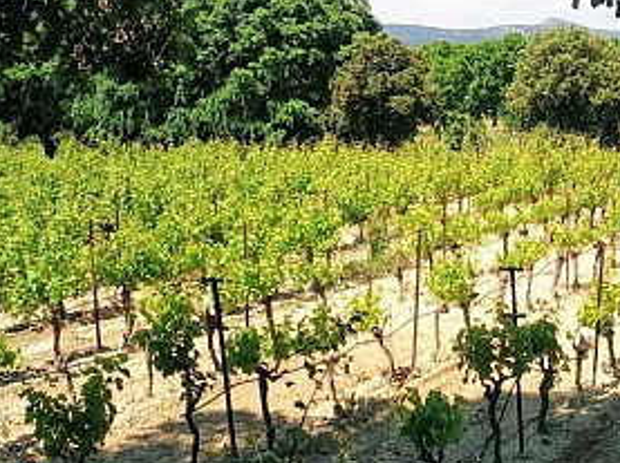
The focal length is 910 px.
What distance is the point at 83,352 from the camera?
12002mm

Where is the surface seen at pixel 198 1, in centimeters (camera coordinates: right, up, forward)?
(-449, 955, 3855)

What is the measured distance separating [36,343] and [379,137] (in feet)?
83.7

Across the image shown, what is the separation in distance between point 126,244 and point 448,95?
52.1 meters

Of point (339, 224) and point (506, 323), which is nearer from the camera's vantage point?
point (506, 323)

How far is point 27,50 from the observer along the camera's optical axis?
504 centimetres

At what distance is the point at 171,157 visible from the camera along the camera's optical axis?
1076 inches

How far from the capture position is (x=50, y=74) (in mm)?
5034

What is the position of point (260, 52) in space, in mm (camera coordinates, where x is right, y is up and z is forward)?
(-1944, 7431, 38315)

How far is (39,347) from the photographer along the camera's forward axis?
40.9 feet

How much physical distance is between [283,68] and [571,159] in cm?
1618

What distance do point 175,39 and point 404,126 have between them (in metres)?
32.2

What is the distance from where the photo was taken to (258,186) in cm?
2033

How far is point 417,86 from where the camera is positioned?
118 ft

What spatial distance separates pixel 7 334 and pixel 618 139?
3393 centimetres

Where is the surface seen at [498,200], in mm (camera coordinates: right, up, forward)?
(4223, 700, 20159)

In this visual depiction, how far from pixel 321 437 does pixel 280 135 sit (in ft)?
94.6

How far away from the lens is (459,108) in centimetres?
6160

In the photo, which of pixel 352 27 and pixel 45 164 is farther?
pixel 352 27

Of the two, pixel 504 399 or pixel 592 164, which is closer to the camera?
pixel 504 399

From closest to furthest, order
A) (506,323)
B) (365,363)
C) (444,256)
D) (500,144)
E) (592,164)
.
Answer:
(506,323)
(365,363)
(444,256)
(592,164)
(500,144)

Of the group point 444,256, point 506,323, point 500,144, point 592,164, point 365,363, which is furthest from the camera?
point 500,144

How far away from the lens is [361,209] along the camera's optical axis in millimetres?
18102
